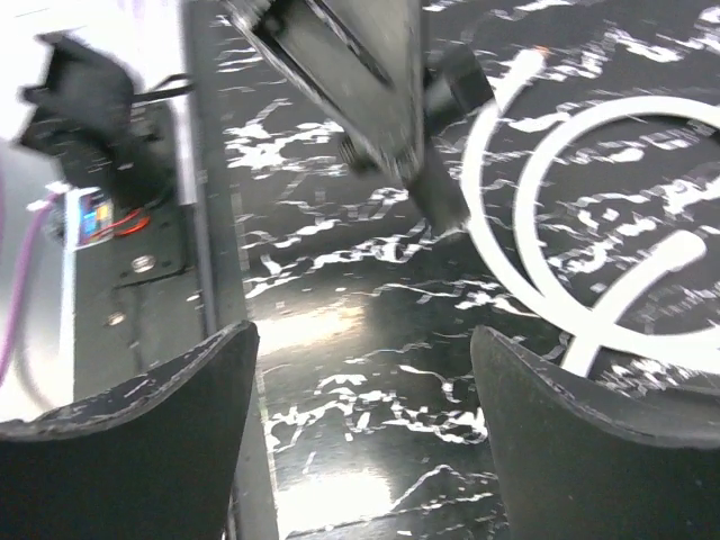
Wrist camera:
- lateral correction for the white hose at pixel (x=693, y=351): Right.
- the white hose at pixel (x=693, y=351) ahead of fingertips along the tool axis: 88 mm.
